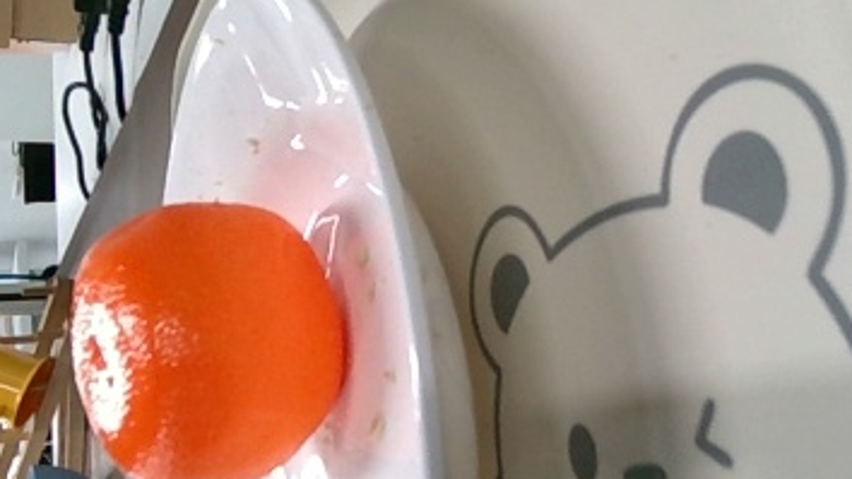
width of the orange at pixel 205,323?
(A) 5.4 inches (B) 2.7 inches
B

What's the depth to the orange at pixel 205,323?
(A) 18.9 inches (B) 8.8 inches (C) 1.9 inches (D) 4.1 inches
B

